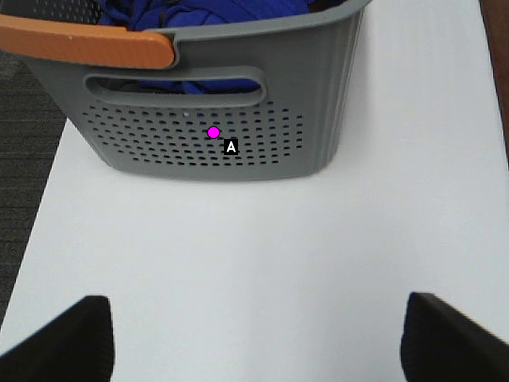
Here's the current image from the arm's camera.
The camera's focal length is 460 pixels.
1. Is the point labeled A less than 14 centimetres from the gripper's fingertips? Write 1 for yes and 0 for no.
0
